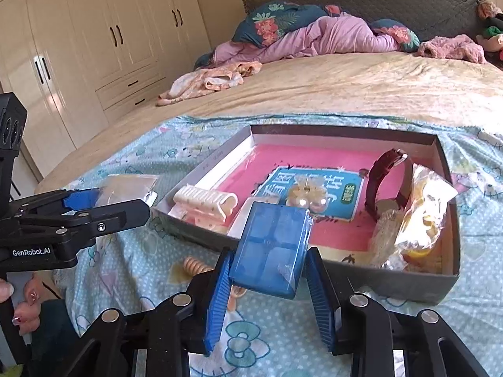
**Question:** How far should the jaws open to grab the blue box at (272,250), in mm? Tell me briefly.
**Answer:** The span of the blue box at (272,250) from edge to edge is 31 mm.

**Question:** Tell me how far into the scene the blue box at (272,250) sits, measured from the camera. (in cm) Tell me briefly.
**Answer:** The distance between the lens and the blue box at (272,250) is 10.8 cm.

